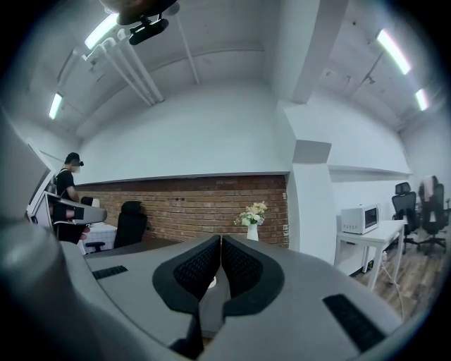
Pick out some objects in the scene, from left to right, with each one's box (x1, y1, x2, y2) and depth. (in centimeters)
black office chair: [85, 201, 147, 252]; 91.9 cm
white flower vase: [247, 224, 259, 241]; 72.7 cm

